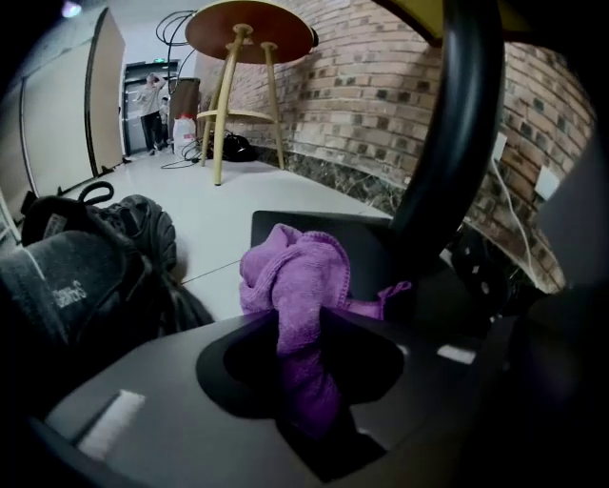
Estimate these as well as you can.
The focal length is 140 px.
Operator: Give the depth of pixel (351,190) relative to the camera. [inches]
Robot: Approx. 23.9 in.
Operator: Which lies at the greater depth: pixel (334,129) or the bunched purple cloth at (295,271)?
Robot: Pixel (334,129).
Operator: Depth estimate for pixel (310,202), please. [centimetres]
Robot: Approx. 47.2 cm.
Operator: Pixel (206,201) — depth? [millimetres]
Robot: Approx. 369 mm.
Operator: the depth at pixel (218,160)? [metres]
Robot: Approx. 0.439 m.
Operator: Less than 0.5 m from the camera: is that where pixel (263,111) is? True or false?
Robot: False.
